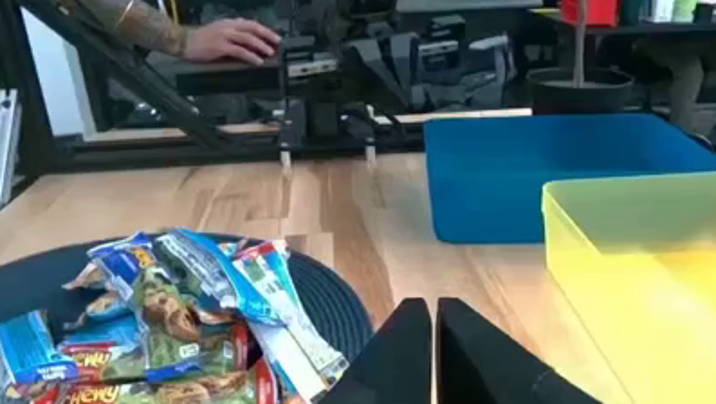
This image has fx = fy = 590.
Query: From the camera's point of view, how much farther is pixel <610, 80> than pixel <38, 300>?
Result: approximately 237 millimetres
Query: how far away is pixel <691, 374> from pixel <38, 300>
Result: approximately 466 millimetres
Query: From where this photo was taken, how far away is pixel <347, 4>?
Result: approximately 540 millimetres
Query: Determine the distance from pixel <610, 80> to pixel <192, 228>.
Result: approximately 508 millimetres
